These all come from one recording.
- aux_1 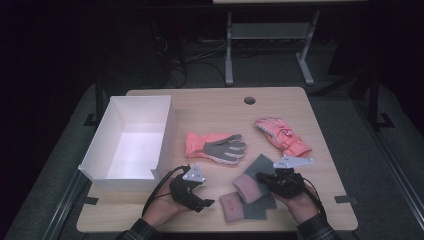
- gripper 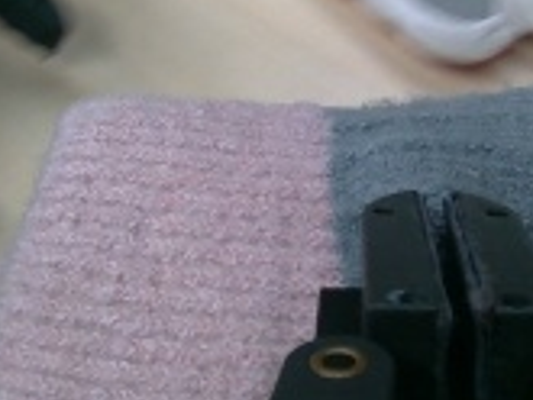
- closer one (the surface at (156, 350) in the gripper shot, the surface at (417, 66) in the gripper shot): the surface at (156, 350) in the gripper shot
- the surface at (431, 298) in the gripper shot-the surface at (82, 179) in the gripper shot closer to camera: the surface at (431, 298) in the gripper shot
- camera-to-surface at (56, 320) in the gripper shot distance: 165 mm
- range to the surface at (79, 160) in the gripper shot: 185 mm
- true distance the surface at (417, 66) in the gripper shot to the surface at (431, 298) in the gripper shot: 145 mm
